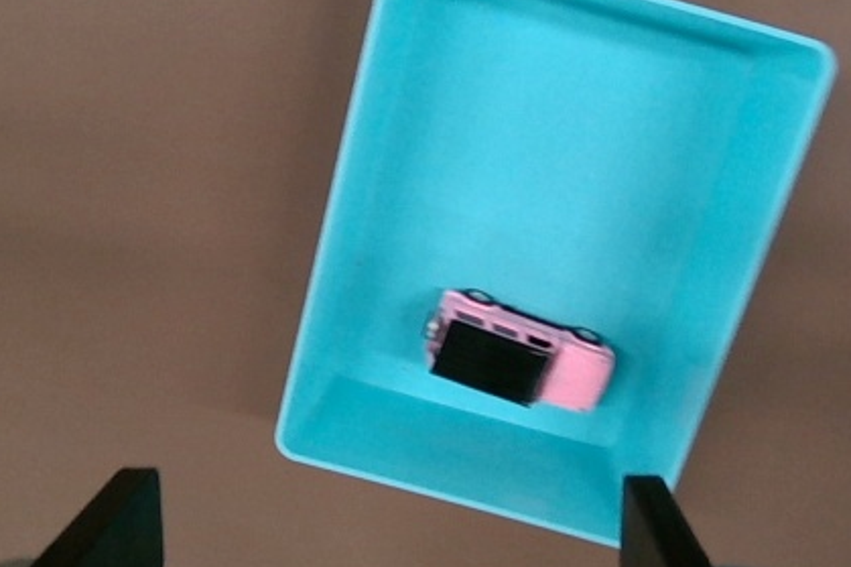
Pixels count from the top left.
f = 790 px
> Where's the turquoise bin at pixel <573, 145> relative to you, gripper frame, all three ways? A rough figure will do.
Right 9 centimetres, up 6 centimetres, forward 36 centimetres
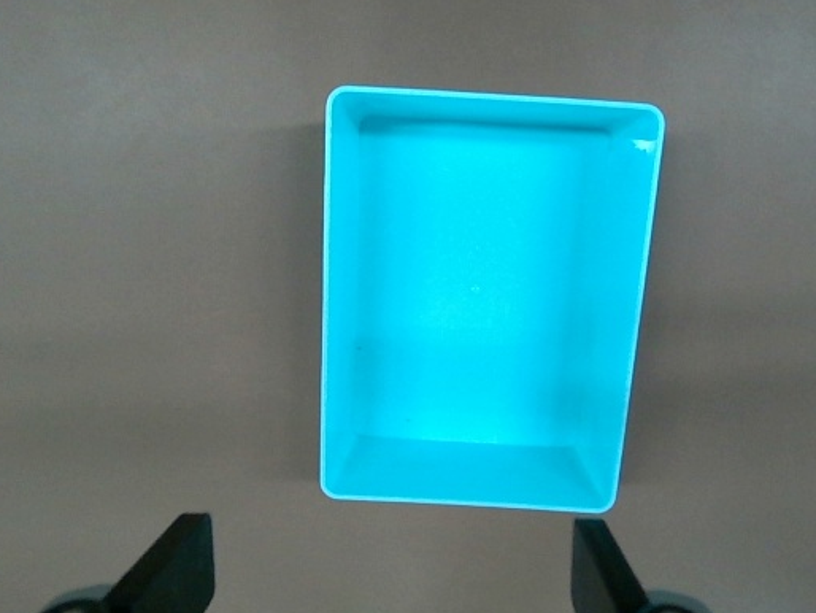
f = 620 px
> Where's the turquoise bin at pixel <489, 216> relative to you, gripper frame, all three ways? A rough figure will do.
Right 6 centimetres, up 9 centimetres, forward 39 centimetres
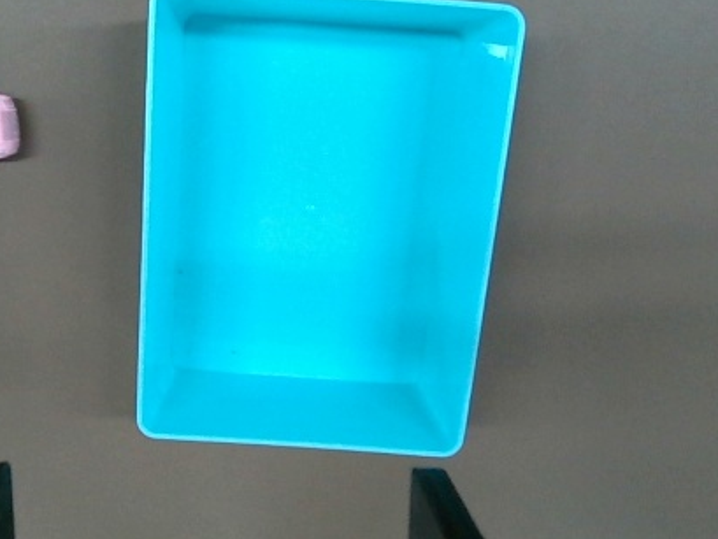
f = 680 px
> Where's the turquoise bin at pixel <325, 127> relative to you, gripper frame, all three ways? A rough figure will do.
Right 6 centimetres, up 10 centimetres, forward 38 centimetres
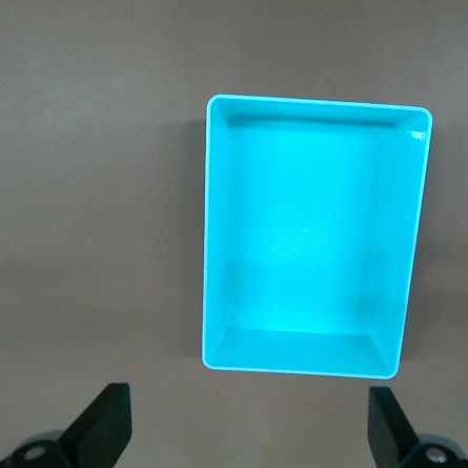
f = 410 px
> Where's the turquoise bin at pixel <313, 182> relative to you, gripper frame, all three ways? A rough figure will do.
Right 6 centimetres, up 10 centimetres, forward 38 centimetres
